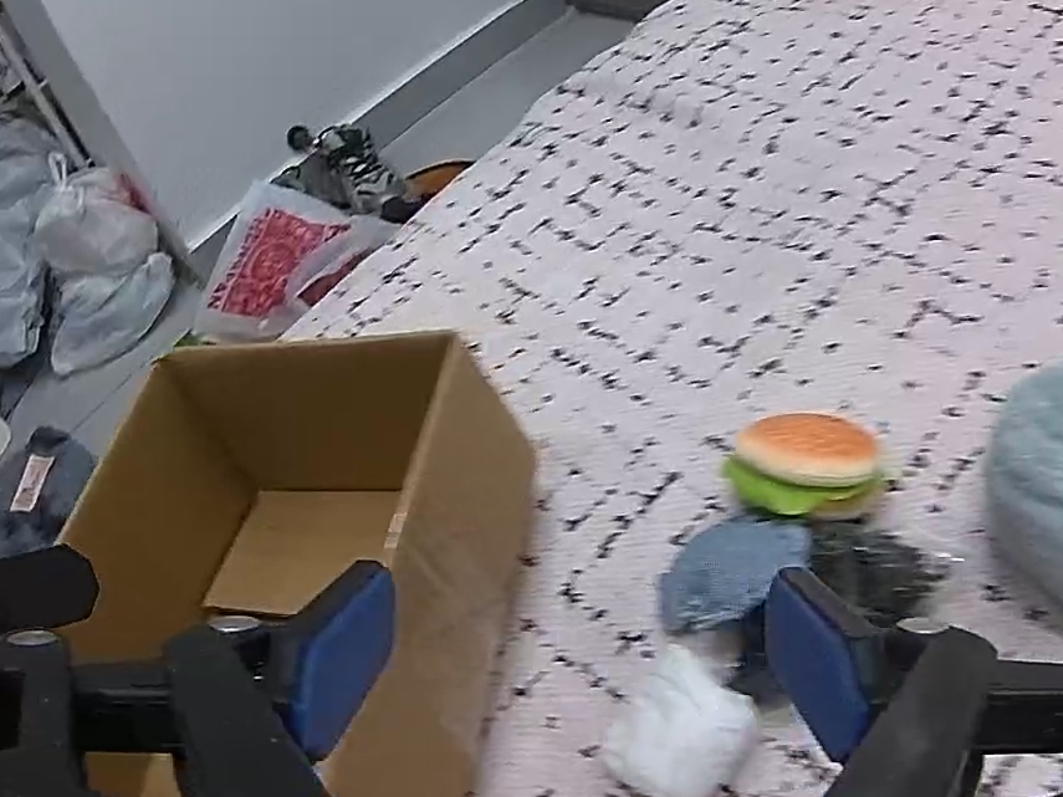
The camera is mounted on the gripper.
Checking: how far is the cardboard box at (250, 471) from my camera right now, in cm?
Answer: About 41.6 centimetres.
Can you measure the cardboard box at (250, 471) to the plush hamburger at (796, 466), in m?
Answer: About 0.252 metres.
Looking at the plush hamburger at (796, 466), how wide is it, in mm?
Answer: About 57 millimetres.
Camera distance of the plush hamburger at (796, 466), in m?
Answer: About 0.314 metres.
